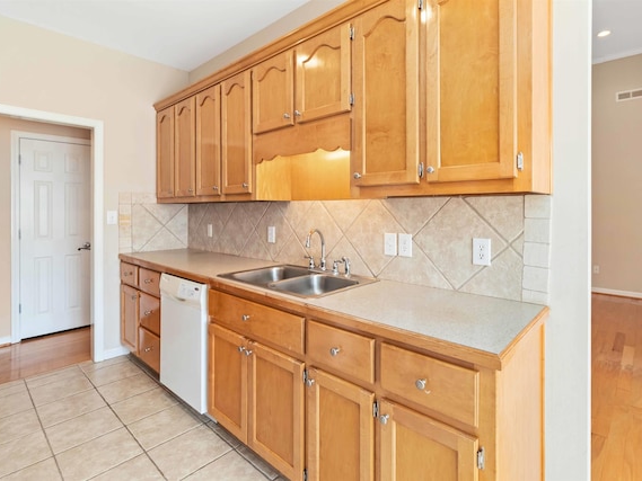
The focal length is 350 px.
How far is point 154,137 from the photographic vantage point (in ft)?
11.1

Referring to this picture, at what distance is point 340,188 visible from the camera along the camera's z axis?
2.20 meters

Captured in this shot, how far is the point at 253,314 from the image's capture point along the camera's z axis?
1728 millimetres

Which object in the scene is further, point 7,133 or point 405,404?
point 7,133

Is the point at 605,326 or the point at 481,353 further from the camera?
the point at 605,326

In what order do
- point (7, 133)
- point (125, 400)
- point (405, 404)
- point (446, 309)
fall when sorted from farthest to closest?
point (7, 133) → point (125, 400) → point (446, 309) → point (405, 404)

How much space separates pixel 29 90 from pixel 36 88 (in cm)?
5

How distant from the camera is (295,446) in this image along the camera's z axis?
152cm

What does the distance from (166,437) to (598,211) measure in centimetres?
605

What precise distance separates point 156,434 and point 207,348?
59cm

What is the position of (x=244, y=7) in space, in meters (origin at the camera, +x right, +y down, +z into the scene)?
(-0.53, -1.63, 2.47)

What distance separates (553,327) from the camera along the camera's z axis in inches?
54.6

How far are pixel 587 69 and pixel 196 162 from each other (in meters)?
2.52

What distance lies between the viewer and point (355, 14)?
163cm

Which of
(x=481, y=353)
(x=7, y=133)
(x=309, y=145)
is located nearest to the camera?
(x=481, y=353)

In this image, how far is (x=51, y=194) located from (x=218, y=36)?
246cm

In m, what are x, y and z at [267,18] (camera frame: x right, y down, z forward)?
(-0.39, -1.65, 2.62)

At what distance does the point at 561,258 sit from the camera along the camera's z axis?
1363 mm

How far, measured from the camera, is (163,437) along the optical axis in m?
2.05

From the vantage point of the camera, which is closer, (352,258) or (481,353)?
(481,353)

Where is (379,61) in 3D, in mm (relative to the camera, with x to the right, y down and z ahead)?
(263, -796, 1544)

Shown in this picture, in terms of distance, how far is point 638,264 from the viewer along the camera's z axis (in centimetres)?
469

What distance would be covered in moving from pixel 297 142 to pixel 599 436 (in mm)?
2400
